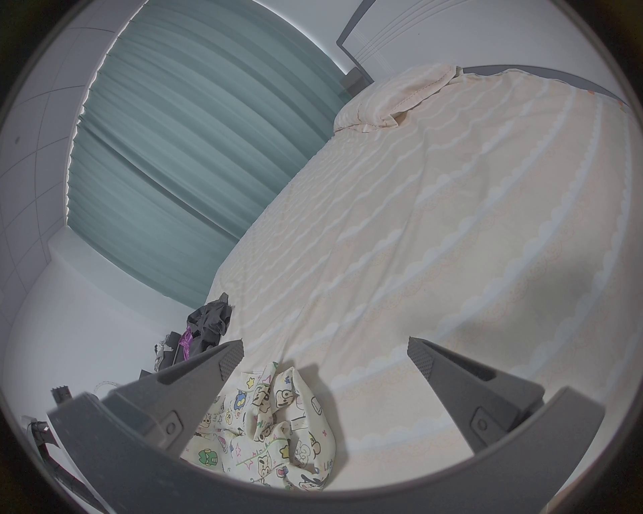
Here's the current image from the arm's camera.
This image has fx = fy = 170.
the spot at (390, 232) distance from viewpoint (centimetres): 25.2
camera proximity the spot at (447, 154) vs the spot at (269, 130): spot at (447, 154)
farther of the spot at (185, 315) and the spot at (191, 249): spot at (185, 315)
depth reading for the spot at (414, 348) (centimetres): 8.2
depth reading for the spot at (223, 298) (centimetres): 75.6
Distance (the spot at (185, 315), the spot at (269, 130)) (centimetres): 259.3
